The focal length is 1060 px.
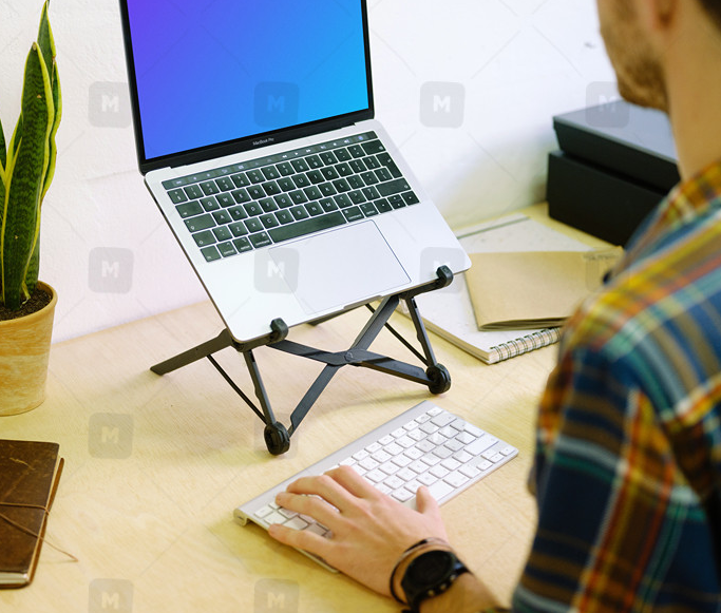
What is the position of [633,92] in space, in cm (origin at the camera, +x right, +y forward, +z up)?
(18, 70, 14)

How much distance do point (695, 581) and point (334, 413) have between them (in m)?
0.69

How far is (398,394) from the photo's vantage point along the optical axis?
1.26 m

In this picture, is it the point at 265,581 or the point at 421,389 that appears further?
the point at 421,389

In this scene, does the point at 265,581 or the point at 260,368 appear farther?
the point at 260,368

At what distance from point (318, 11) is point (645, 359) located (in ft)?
2.65

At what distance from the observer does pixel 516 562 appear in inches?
38.6

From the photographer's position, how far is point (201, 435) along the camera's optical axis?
3.92 ft

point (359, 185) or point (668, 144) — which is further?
point (668, 144)

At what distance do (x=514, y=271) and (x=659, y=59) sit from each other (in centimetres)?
83

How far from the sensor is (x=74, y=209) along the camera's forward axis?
1349 mm

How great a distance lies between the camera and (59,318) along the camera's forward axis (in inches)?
55.0

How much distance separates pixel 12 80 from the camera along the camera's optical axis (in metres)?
1.25

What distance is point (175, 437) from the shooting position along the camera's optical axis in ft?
3.91

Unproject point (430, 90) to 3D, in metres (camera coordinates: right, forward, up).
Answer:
(0.10, 1.58, 0.32)

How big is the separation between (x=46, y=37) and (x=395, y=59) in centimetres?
54

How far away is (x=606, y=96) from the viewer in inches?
69.8

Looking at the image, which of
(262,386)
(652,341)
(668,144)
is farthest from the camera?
(668,144)

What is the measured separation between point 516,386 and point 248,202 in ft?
1.26

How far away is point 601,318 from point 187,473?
67 centimetres

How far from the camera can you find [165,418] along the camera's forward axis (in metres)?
1.23

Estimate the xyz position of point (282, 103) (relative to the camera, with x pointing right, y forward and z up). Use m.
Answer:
(-0.09, 1.24, 0.24)

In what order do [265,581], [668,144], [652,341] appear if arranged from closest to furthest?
1. [652,341]
2. [265,581]
3. [668,144]
